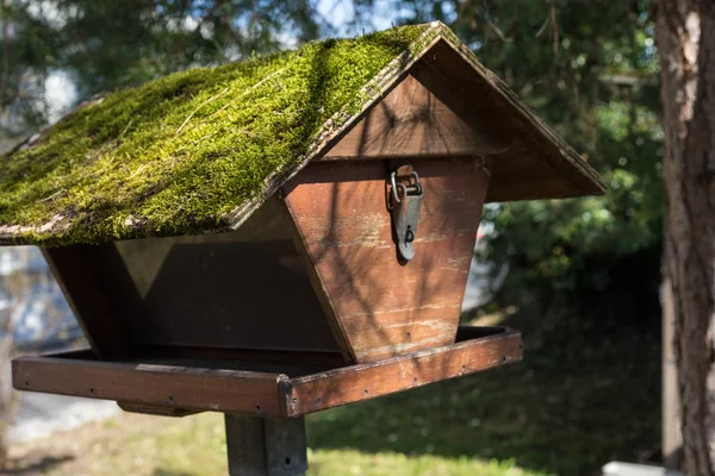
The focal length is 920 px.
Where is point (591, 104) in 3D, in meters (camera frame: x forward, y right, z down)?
(4.88, 1.25, -0.71)

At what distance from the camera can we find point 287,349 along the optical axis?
232 cm

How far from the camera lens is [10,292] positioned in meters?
6.88

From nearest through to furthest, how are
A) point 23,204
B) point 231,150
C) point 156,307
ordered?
point 231,150 → point 23,204 → point 156,307

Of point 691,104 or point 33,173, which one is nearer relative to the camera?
point 33,173

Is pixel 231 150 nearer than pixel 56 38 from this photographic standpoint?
Yes

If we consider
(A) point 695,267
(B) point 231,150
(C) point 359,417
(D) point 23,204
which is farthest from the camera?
(C) point 359,417

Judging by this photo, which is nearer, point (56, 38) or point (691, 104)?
point (691, 104)

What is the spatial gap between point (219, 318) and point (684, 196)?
1.68m

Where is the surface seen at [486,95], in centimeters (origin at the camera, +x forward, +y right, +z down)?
(220, 31, -34)

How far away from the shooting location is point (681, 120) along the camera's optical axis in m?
3.15

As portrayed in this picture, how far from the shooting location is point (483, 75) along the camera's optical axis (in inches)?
83.0

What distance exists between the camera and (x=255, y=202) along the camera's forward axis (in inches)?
65.8

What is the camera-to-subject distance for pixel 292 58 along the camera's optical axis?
7.23 ft

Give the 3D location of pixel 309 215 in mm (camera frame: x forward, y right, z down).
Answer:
(1902, -100, -46)

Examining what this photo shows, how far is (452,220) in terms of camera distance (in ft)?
7.39

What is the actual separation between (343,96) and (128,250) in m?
1.03

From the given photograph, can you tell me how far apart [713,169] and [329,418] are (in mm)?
5145

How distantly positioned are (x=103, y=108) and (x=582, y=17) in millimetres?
2490

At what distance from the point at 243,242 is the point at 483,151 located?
648 millimetres

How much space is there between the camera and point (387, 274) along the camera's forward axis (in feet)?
6.86

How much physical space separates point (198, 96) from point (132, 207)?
21.3 inches

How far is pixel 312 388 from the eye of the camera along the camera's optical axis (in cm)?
183
